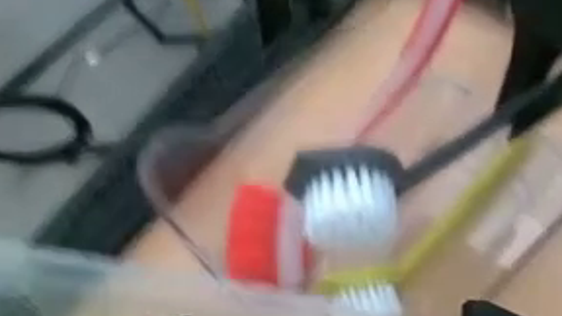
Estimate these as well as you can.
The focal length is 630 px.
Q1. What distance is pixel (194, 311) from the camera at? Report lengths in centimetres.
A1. 22.3 cm

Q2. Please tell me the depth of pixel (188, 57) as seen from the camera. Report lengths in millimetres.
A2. 1732 mm

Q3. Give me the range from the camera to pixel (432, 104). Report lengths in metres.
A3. 0.447 m

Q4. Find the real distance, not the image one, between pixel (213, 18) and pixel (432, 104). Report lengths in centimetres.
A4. 139.6 cm

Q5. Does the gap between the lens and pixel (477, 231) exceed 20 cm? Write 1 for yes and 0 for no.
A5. 1

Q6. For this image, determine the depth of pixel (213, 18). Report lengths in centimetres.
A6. 176.9 cm

